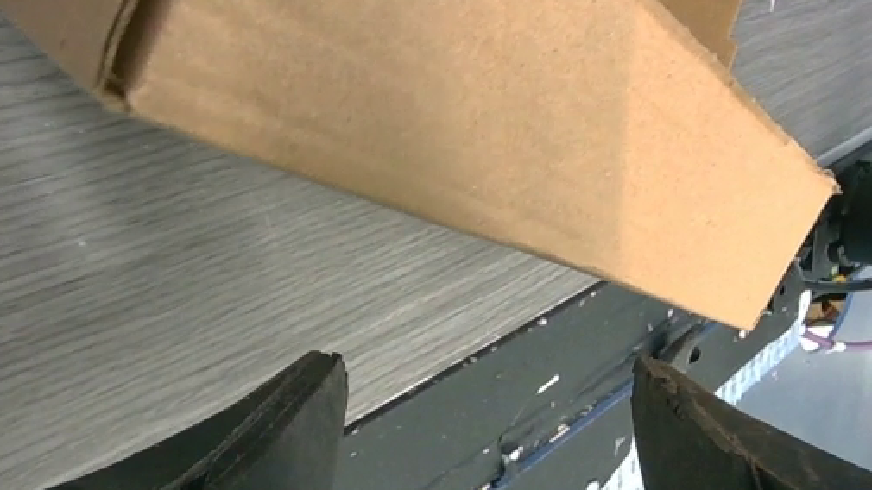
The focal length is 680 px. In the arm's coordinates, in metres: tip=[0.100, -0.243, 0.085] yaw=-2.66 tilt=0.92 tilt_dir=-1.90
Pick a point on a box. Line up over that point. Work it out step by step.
Box: pixel (434, 40)
Spot straight below the gripper: (318, 295)
Error right in the image ≈ -0.031 m (as if seen from straight overhead; perspective puts the point's pixel right of the landing spot)
Error up in the image ≈ 0.066 m
Image right, in the arm's axes = (cos(yaw), sin(yaw)) = (cos(-2.66), sin(-2.66)) = (-0.886, -0.463)
Image up, in the arm's axes = (-sin(yaw), cos(yaw)) = (0.463, -0.886)
Move = error right · image right + error up · image up = -0.031 · (-0.886, -0.463) + 0.066 · (0.463, -0.886) = (0.058, -0.044) m
Target = tip + move = (0.100, -0.243) + (0.058, -0.044) = (0.158, -0.287) m
Distance to move = √(0.058² + (-0.044)²) = 0.073 m
Already lined up (within 0.02 m)? 0.073 ≥ 0.02, so no
